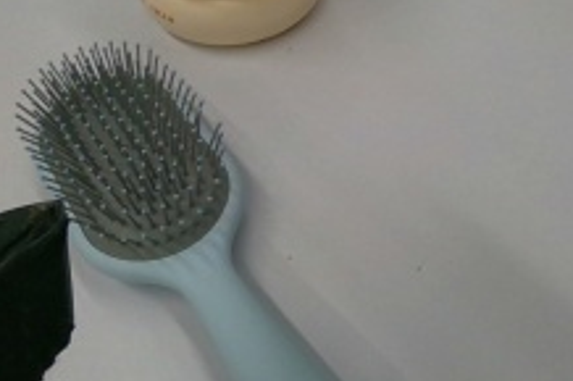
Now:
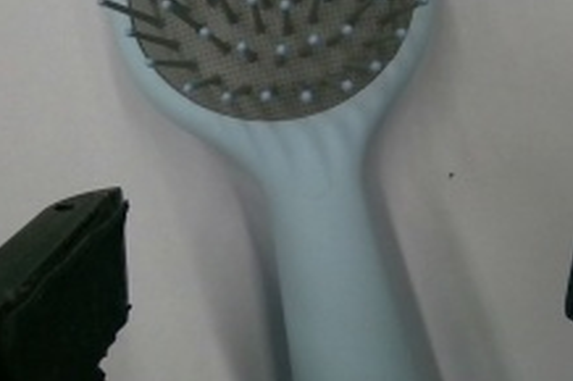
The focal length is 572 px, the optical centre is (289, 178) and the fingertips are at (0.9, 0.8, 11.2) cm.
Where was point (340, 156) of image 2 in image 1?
[217, 258]
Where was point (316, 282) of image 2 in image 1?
[228, 328]
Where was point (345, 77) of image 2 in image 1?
[204, 218]
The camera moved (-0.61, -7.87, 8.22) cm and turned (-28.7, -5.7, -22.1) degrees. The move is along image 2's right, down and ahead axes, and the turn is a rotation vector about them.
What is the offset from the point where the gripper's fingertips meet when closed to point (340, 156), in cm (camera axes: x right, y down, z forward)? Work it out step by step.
In image 1: (217, 258)
Lens distortion: small
With the camera's turn undone = (217, 258) rotated by (28.7, 5.7, 22.1) degrees = (303, -55)
Shift in y = -55 - 156 = -211 px
Pixels from centre = -55 - 178 = -233 px
Depth = (focal length × move down - pixels from centre × move ahead) / shift = (572 × (-7.87) - (-233) × 8.22) / (-211) = (-4501.64 - (-1915.26)) / (-211) = -2586.38 / (-211) = 12.3 cm
Right of the camera = (x - centre x) × depth / focal length = (340 - 289) × 12.3 / 572 = 1.1 cm
Down from the camera = (y - centre y) × depth / focal length = (156 - 178) × 12.3 / 572 = -0.5 cm
From the fingertips = (right, down, depth) - fingertips = (1.1, -0.5, 12.3) - (0.9, 0.8, 11.2) = (0.2, -1.3, 1.1) cm
Between the fingers? maybe
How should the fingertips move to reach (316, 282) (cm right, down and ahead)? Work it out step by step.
In image 1: (228, 328)
Lens distortion: small
With the camera's turn undone = (228, 328) rotated by (28.7, 5.7, 22.1) degrees = (289, 19)
Shift in y = 19 - 282 = -263 px
Pixels from centre = 19 - 178 = -159 px
Depth = (focal length × move down - pixels from centre × move ahead) / shift = (572 × (-7.87) - (-159) × 8.22) / (-263) = (-4501.64 - (-1306.98)) / (-263) = -3194.66 / (-263) = 12.1 cm
Right of the camera = (x - centre x) × depth / focal length = (316 - 289) × 12.1 / 572 = 0.6 cm
Down from the camera = (y - centre y) × depth / focal length = (282 - 178) × 12.1 / 572 = 2.2 cm
From the fingertips = (right, down, depth) - fingertips = (0.6, 2.2, 12.1) - (0.9, 0.8, 11.2) = (-0.3, 1.4, 0.9) cm
Between the fingers? maybe
